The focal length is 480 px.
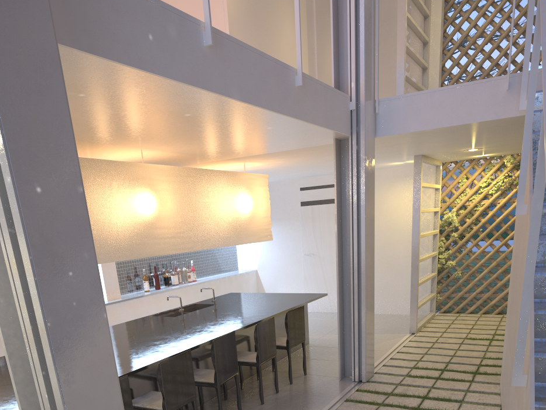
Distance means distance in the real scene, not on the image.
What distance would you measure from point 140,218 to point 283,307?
3.40 ft

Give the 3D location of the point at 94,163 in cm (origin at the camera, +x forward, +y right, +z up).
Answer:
(220, -74, 16)

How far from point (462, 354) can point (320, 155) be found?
151cm

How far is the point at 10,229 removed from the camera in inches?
36.3

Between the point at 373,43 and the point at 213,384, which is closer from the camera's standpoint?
the point at 213,384

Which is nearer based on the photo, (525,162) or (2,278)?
(2,278)

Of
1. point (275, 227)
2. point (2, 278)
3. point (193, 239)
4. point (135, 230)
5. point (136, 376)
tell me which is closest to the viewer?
point (2, 278)

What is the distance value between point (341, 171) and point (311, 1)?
1.74 metres

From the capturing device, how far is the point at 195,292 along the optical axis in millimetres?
4166

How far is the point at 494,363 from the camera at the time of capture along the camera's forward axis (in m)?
2.69

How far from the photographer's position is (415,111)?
8.51 ft

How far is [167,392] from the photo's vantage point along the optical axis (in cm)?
169

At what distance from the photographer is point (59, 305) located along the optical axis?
927 millimetres

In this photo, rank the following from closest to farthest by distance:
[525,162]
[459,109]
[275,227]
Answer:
[525,162] → [459,109] → [275,227]

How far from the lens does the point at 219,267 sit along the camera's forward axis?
487 cm

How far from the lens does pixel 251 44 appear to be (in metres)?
3.22

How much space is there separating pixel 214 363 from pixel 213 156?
1.30 meters

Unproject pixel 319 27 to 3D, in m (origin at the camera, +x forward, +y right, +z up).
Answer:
(4.06, 0.32, 1.14)

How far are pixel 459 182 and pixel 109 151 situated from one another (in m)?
2.95

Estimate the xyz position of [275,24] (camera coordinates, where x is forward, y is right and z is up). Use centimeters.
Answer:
(350, 1, 100)

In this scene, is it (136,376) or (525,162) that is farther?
(136,376)

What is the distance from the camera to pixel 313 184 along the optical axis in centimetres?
477

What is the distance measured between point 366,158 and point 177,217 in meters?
0.97
